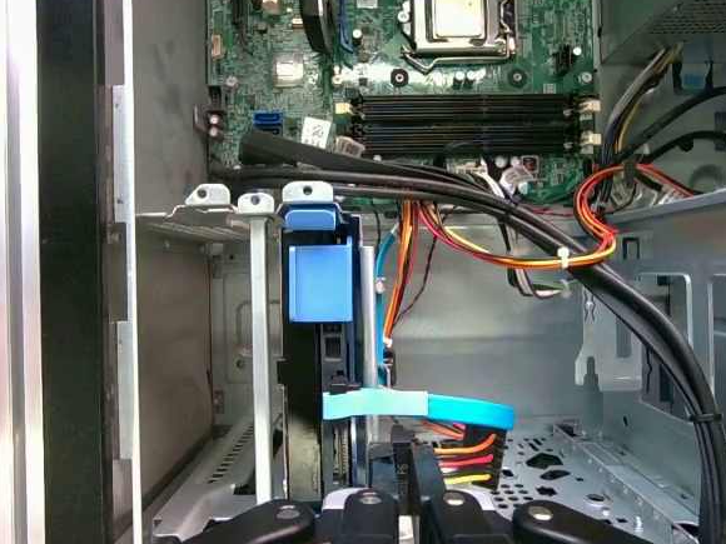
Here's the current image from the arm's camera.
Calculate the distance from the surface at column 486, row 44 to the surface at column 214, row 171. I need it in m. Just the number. 0.184
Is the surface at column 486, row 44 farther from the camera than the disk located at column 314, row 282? yes
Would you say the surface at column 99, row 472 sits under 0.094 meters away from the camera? no
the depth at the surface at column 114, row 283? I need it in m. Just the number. 0.159
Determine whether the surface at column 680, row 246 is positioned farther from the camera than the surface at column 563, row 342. no
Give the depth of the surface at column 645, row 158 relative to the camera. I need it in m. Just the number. 0.313
